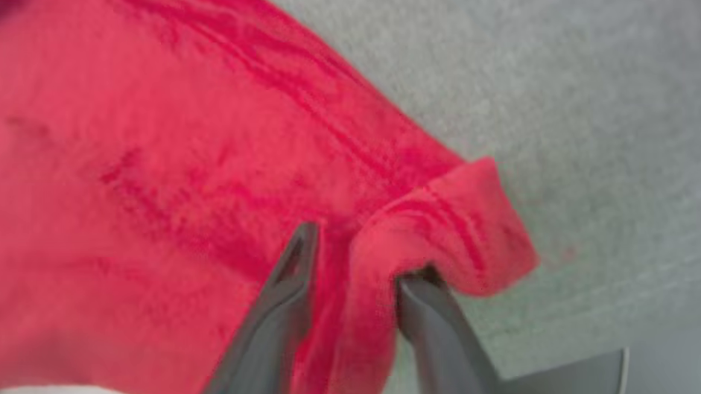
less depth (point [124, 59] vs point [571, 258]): point [571, 258]
